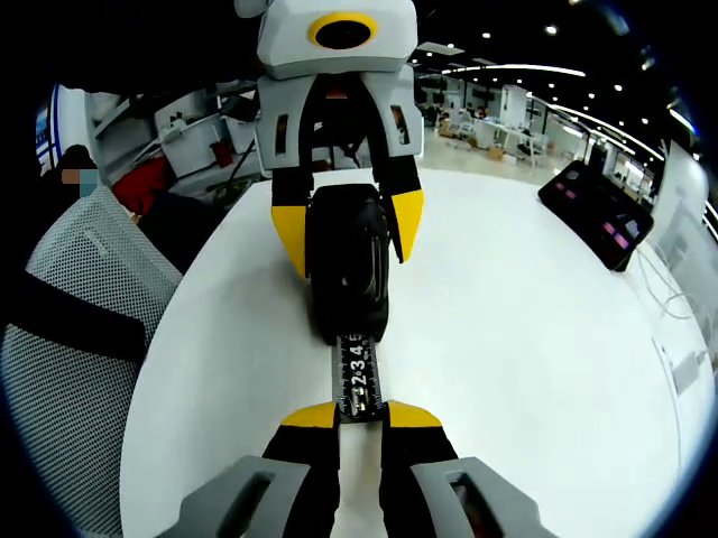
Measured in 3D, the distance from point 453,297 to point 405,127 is 130 millimetres.
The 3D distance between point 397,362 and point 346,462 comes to 70 millimetres.
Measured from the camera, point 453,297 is 179 millimetres away.
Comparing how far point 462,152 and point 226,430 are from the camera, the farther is point 462,152.
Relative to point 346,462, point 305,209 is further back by 28 millimetres.
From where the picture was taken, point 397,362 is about 144 millimetres away.
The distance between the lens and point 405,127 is 114 millimetres.
